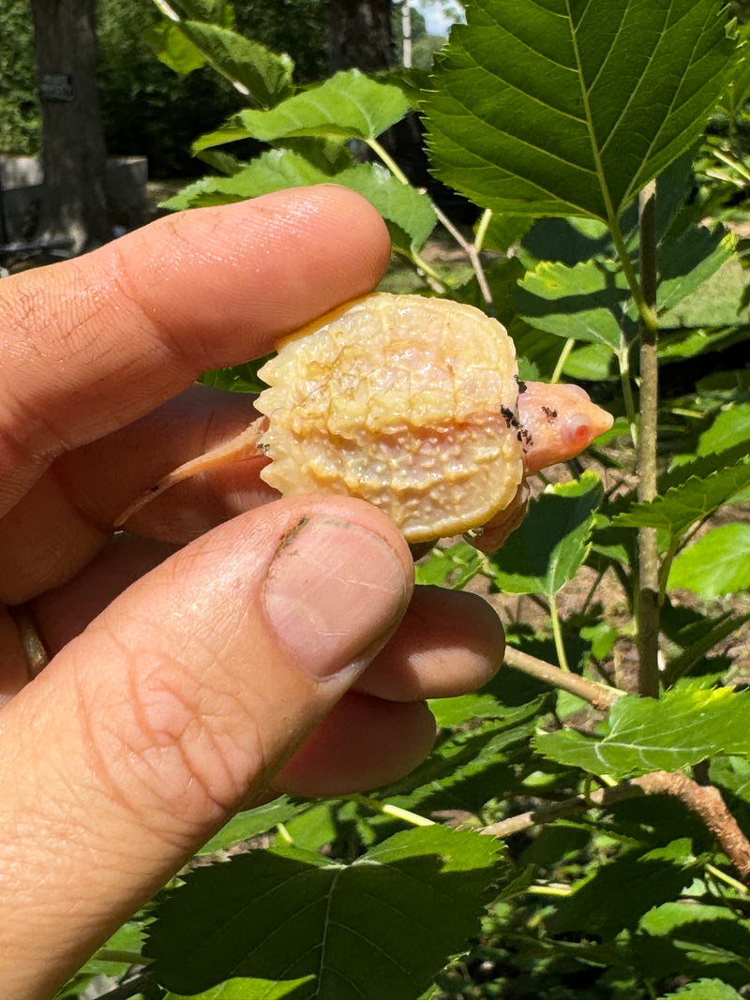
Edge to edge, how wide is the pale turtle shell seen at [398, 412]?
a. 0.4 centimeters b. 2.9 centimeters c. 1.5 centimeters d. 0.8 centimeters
b
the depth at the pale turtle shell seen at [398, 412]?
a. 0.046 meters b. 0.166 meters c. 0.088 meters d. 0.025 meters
b
